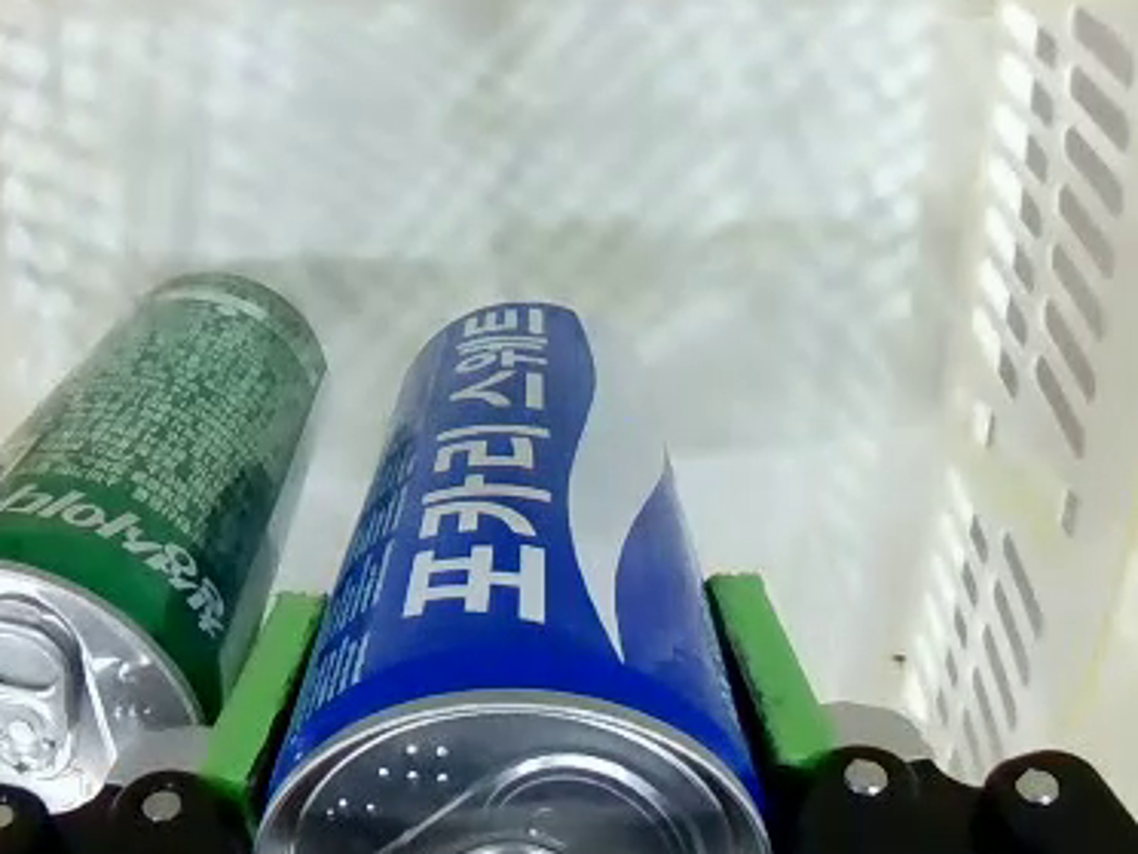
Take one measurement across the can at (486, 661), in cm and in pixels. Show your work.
Physical size ~ 4.4 cm
Edges: (310, 661), (720, 661)
Size in the image = 720 - 310 = 410 px
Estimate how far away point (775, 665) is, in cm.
12.3
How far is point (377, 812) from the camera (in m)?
0.100
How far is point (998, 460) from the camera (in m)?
0.224
